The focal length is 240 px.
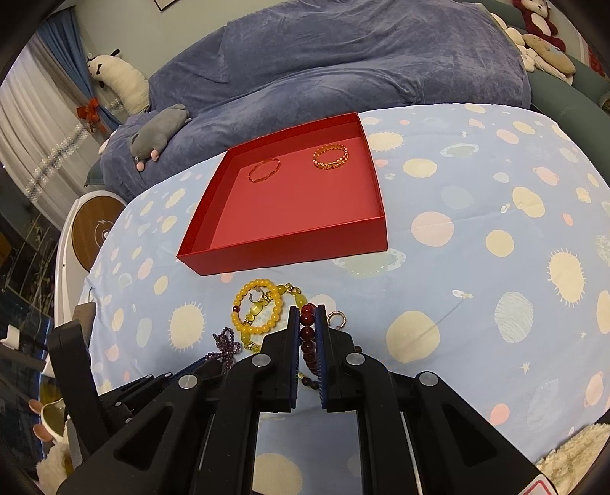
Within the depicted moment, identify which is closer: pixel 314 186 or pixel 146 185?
pixel 314 186

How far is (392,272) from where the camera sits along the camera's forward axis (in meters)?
0.21

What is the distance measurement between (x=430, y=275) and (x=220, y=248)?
212 millimetres

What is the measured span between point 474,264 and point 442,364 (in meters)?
0.10

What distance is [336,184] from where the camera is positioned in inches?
12.10

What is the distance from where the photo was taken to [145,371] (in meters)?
0.24

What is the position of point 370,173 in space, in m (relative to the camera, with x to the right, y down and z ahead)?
(0.086, -0.113, 0.299)

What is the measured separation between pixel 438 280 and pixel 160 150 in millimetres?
1279

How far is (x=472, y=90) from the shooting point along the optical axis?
57.1 cm

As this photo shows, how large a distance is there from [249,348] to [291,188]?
22.7 cm

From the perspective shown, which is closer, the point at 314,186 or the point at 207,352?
the point at 207,352

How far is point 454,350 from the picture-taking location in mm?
155

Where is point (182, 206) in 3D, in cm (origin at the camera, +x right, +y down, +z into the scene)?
(-25.5, -10.3, 43.3)

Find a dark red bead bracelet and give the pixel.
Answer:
(307,337)

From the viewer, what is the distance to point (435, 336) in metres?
0.17

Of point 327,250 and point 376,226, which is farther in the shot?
point 327,250

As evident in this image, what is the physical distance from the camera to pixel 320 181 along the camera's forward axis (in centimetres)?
32.2

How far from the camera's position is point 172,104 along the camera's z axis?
116.7 centimetres
